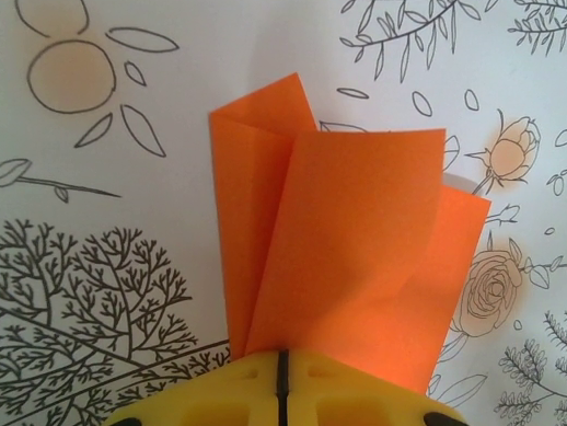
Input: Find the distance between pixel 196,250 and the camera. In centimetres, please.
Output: 8.0 cm
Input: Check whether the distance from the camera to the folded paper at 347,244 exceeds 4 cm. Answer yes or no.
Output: Yes
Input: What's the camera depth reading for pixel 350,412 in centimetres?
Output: 7.1 cm
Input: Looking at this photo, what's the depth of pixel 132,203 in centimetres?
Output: 7.4 cm
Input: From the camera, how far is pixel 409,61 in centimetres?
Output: 9.3 cm
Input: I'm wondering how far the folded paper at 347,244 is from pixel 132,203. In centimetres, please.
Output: 4.2 cm
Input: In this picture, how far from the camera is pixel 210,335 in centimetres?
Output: 8.5 cm
